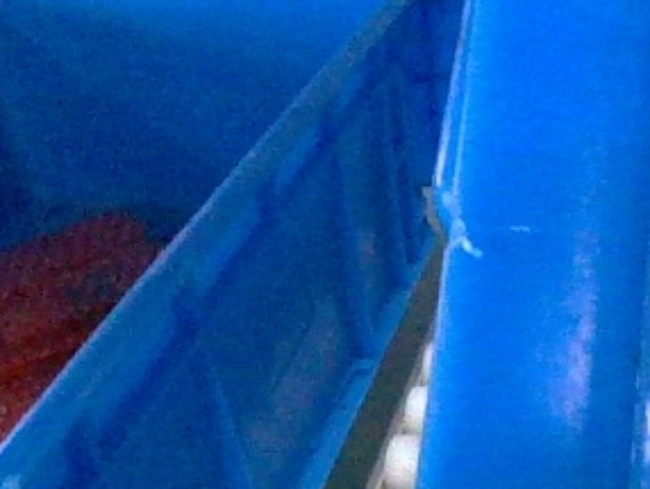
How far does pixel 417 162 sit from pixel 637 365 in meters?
0.458

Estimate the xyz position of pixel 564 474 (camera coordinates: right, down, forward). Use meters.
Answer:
(0.019, 0.018, 0.070)

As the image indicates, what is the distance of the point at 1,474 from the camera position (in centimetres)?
22.0

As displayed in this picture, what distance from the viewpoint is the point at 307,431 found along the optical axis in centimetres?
41.0

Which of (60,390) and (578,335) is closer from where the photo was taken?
(578,335)

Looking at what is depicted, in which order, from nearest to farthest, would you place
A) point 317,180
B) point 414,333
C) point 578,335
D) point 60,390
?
point 578,335, point 60,390, point 317,180, point 414,333

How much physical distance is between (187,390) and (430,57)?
31.6cm

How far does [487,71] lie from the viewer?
8.0 cm

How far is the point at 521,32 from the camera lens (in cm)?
8.0

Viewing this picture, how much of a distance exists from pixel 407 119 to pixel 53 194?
0.302 metres

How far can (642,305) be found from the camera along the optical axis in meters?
0.072

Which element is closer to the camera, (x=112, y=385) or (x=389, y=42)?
(x=112, y=385)

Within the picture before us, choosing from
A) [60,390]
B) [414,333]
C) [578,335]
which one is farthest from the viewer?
[414,333]

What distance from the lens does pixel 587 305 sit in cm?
7.2

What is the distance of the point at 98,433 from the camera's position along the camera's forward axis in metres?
0.253

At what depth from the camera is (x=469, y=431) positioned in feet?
0.238

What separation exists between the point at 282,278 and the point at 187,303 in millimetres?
78

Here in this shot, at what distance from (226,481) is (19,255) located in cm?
31.2

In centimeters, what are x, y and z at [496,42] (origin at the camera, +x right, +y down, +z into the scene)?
(1.5, -1.8, 8.0)

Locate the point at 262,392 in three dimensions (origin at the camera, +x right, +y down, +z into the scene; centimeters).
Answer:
(-2.4, 5.8, 35.9)

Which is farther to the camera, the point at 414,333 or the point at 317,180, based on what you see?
the point at 414,333

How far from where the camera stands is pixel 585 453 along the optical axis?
0.231 ft

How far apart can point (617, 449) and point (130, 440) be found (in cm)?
21.7
